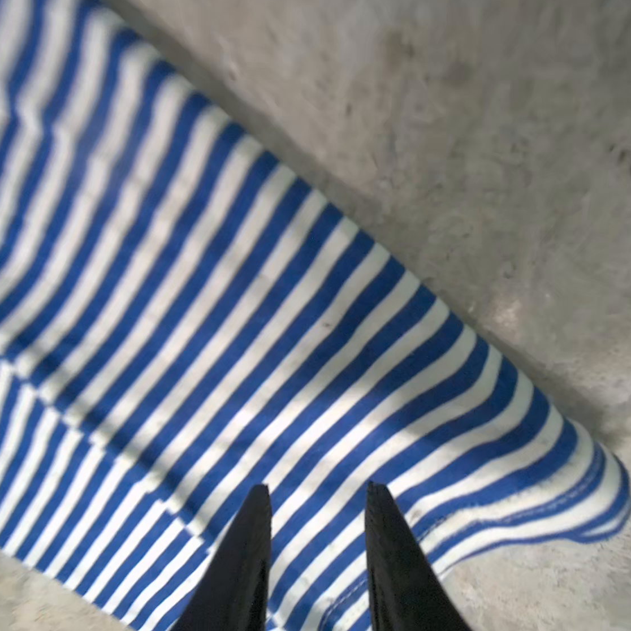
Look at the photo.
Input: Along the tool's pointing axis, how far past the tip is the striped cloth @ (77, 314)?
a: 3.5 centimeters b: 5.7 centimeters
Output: a: 3.5 centimeters
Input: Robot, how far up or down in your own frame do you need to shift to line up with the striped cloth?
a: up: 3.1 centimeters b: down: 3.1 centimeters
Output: a: up: 3.1 centimeters
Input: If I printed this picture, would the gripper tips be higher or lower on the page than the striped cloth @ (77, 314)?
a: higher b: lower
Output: b: lower
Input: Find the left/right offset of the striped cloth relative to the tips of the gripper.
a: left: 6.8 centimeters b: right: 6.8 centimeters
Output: a: left: 6.8 centimeters
